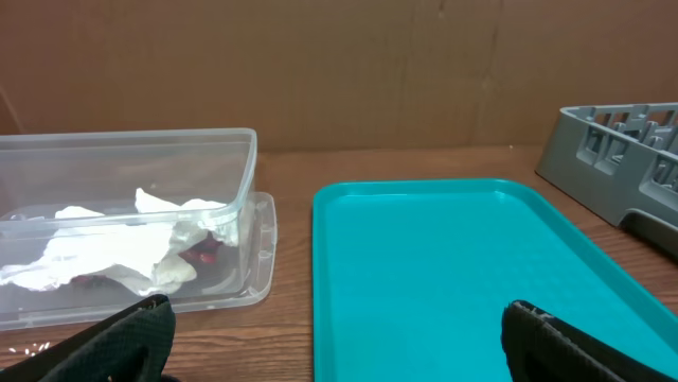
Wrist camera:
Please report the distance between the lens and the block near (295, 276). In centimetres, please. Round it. I can't spot any block.
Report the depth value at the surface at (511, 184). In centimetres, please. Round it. The camera sees the surface at (511, 184) at a depth of 48 centimetres.
